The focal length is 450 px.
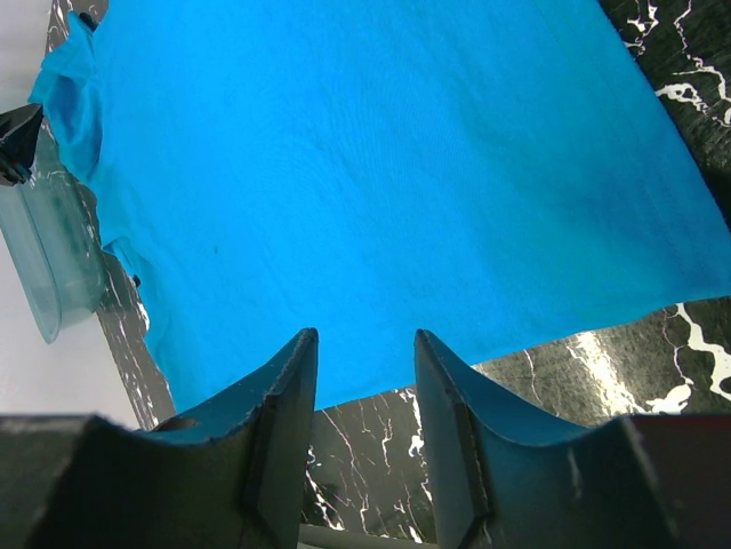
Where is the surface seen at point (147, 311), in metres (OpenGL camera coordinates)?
(-0.298, -0.043, -0.596)

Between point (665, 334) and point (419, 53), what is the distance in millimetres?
176

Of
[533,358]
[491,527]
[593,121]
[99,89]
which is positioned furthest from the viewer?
[99,89]

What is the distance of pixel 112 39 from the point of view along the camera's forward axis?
468mm

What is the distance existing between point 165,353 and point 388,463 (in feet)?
1.238

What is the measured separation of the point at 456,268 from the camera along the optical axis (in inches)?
9.75

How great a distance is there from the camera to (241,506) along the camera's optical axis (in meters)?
0.062

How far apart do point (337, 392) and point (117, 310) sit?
52.1cm

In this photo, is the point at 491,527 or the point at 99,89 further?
the point at 99,89

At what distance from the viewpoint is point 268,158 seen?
338 mm

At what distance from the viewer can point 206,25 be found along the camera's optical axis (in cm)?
35.1

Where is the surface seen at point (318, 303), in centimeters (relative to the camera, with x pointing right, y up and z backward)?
(-3.9, -1.8, -34.0)

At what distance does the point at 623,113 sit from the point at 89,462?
0.202 m

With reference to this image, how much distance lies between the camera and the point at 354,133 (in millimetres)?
273

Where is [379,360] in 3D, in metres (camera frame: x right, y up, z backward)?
(0.007, -0.056, -0.309)

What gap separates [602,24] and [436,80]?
0.258 feet

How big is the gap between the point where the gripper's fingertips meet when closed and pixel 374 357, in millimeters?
167

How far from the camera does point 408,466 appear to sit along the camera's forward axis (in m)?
0.319

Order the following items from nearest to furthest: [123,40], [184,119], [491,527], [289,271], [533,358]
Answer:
1. [491,527]
2. [533,358]
3. [289,271]
4. [184,119]
5. [123,40]

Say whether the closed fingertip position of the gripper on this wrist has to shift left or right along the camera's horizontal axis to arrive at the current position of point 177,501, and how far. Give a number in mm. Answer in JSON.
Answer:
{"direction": "left", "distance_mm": 19}

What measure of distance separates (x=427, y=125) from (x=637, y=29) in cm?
10.0

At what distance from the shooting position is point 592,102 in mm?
181

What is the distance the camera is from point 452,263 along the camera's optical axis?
9.79 inches

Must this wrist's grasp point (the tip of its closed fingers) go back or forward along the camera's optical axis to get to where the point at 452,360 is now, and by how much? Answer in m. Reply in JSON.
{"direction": "back", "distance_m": 0.040}

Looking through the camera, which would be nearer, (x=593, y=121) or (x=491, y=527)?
(x=491, y=527)

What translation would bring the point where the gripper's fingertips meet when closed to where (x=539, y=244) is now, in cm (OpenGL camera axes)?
(8.2, 3.6, -6.2)

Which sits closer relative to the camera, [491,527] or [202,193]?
[491,527]
